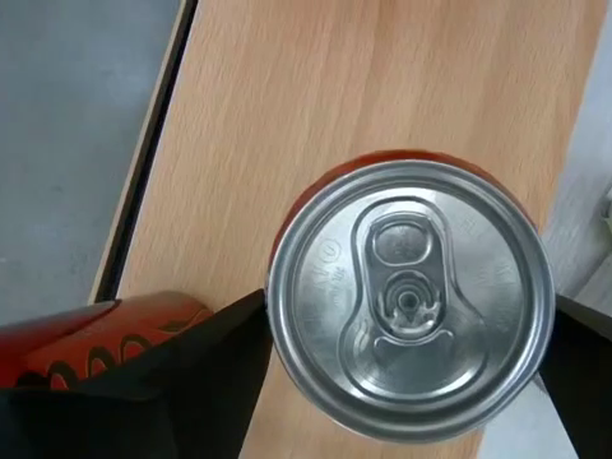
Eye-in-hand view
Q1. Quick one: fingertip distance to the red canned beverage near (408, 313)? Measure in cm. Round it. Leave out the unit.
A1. 3

